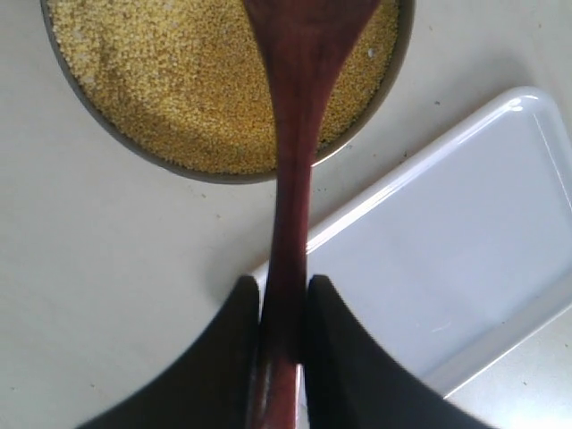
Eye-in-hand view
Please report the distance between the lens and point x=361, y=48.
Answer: 202 millimetres
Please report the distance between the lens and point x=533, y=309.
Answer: 367 millimetres
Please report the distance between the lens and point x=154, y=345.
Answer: 294 millimetres
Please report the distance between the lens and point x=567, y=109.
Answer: 317 millimetres
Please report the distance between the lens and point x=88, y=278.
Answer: 269 millimetres
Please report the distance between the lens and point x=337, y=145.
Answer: 207 millimetres
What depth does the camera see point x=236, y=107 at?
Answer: 203 millimetres
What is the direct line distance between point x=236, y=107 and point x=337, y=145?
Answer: 50 millimetres
